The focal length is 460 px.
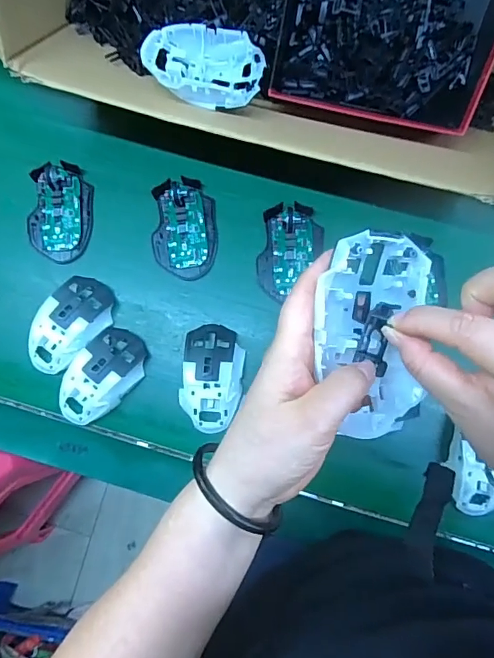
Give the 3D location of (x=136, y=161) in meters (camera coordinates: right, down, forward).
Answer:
(-0.128, -0.195, 0.532)

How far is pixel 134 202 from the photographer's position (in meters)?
0.535

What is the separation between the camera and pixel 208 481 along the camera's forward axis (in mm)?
244

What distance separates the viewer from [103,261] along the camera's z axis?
21.14 inches

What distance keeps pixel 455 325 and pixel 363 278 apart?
0.075 meters

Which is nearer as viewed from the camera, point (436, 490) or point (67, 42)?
point (436, 490)

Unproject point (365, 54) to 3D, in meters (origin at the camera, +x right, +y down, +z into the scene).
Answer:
(0.113, -0.260, 0.434)

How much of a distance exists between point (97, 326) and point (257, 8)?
0.369 meters

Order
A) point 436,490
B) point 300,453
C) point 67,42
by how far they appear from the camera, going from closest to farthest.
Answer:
point 300,453
point 436,490
point 67,42

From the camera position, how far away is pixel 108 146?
0.537m

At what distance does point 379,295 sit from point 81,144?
0.429m

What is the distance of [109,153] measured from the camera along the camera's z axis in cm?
53.7

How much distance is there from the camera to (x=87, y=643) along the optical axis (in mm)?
265

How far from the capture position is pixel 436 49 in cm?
44.2

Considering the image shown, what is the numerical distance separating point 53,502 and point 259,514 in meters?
1.031

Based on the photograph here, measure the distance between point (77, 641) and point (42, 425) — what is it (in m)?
0.294

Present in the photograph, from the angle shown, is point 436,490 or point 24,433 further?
point 24,433

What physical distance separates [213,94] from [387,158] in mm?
203

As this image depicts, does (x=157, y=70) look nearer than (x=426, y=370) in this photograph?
No

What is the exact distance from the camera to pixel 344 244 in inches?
9.86

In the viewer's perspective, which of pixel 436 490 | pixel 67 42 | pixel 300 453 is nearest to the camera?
pixel 300 453

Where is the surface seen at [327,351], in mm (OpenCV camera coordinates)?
(49, 13, 278)

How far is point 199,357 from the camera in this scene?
1.595ft
